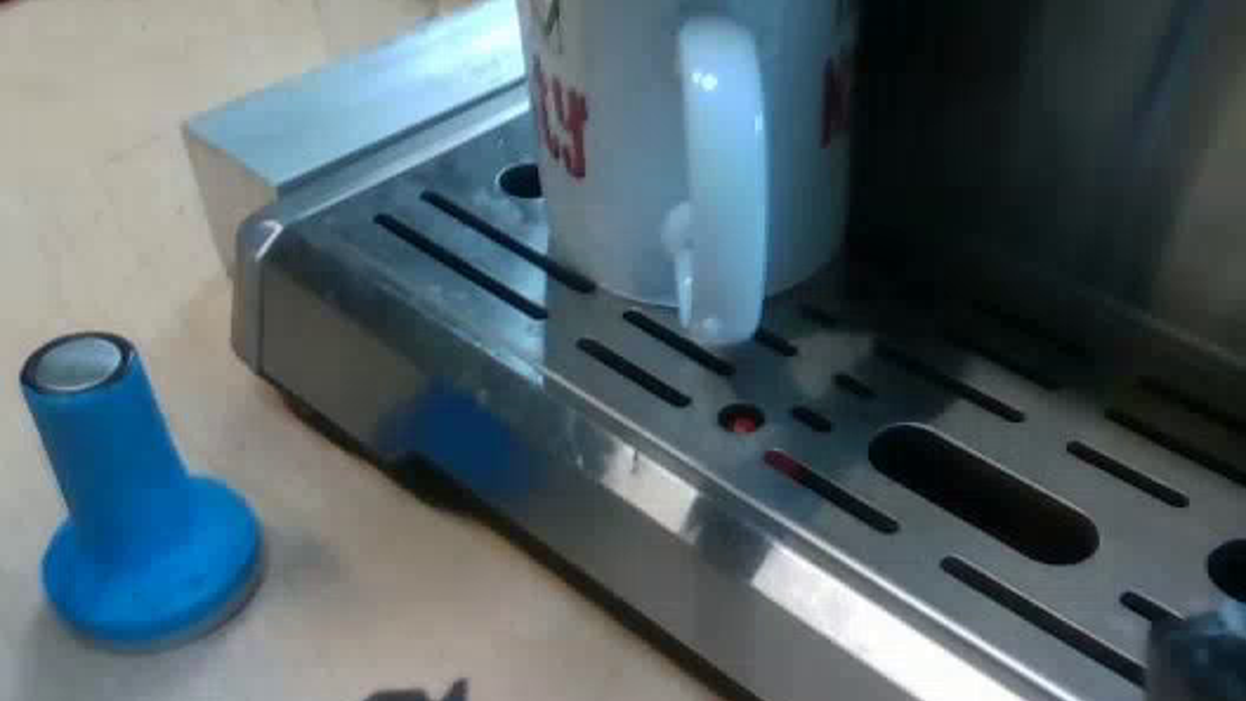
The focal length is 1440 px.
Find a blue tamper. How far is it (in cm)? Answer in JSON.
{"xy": [138, 520], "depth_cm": 33.9}
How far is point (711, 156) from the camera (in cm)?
28.6
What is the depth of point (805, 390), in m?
0.34
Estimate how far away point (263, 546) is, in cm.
37.3
